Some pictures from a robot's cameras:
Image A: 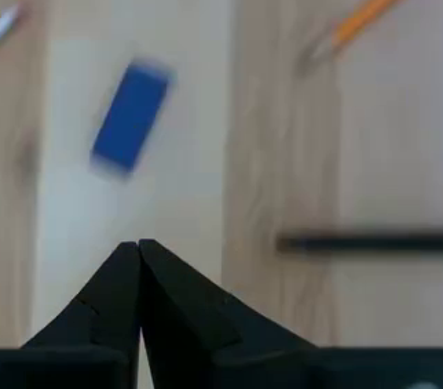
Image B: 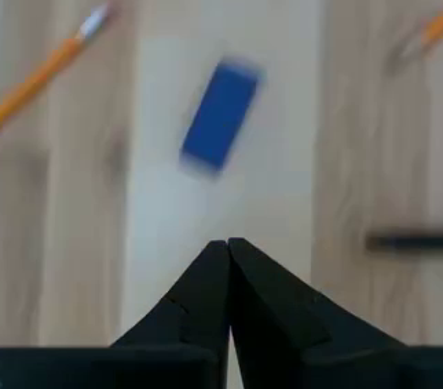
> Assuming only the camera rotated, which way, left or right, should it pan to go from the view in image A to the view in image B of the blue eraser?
Left
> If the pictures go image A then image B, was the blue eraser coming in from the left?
Yes
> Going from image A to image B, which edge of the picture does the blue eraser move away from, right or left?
Left
